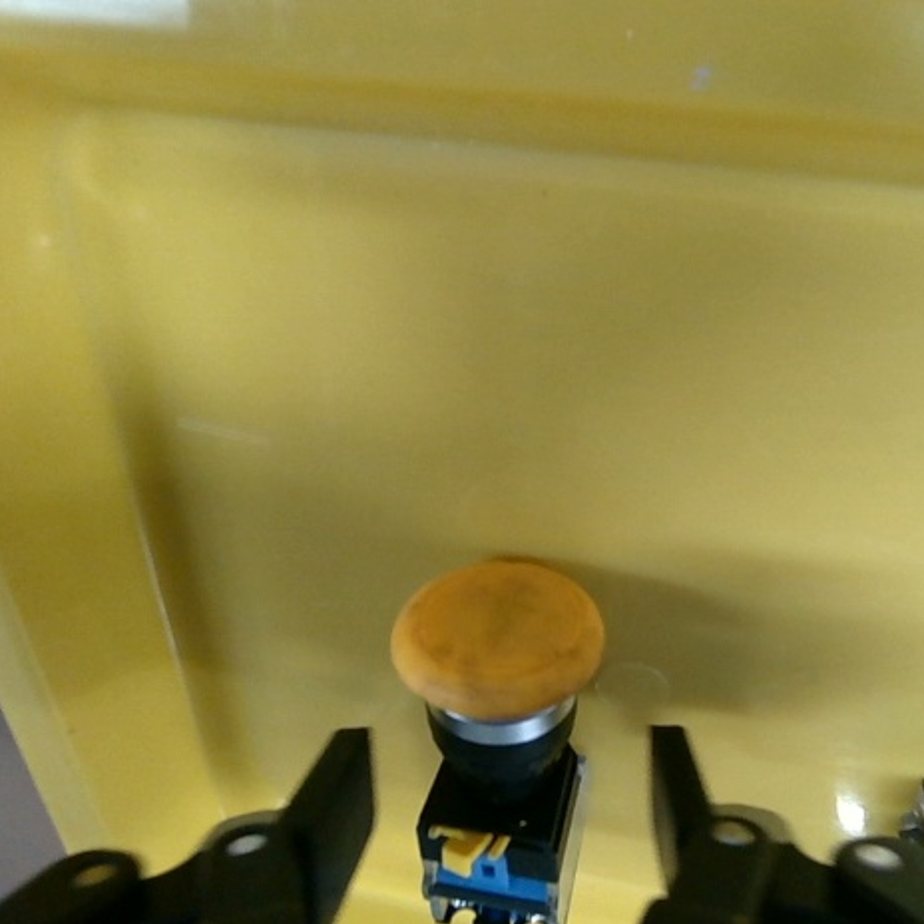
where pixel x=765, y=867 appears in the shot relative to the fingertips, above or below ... Below.
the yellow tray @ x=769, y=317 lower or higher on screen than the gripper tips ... Higher.
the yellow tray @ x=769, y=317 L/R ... Right.
